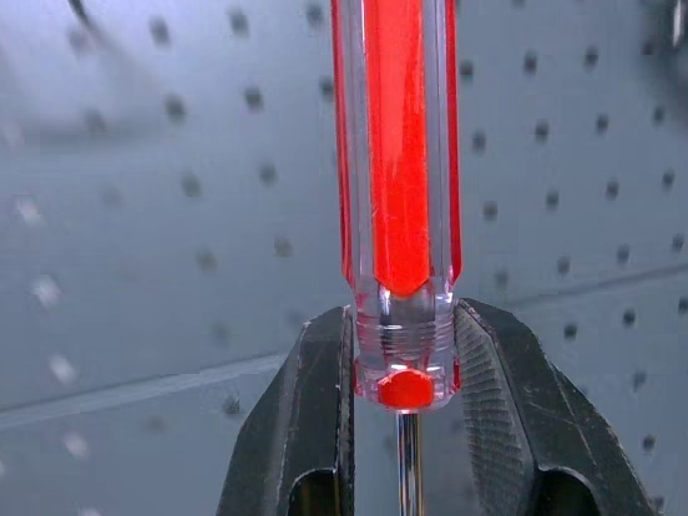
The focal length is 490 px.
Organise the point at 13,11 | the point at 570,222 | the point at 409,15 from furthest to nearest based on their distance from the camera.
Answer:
the point at 570,222 → the point at 13,11 → the point at 409,15

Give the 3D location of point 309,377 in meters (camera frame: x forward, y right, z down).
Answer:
(0.074, -0.005, 0.018)

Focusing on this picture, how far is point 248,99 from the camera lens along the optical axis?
16.8cm

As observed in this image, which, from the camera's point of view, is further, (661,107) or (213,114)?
(661,107)

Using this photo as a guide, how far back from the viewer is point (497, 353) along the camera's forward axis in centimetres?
7.6

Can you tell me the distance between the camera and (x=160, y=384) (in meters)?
0.16

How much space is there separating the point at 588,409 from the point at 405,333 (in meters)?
0.04

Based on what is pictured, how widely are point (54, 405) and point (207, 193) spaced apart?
86 millimetres

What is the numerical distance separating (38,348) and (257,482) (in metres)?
0.13

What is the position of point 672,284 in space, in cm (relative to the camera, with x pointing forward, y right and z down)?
(19.0, 13.2, 1.1)

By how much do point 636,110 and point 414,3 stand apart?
14.5 centimetres

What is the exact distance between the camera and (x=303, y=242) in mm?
169

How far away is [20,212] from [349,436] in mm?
145

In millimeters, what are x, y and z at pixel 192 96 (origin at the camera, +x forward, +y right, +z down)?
(165, -50, -54)

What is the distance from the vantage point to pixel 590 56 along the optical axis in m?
0.19

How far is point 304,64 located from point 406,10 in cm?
9.0

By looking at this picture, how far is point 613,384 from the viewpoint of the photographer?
0.19 metres

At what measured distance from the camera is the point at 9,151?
15.8 centimetres

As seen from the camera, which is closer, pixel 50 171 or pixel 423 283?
pixel 423 283

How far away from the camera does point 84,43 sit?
0.16 m

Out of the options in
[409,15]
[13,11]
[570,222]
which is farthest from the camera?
[570,222]

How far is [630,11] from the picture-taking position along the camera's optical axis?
0.617 ft
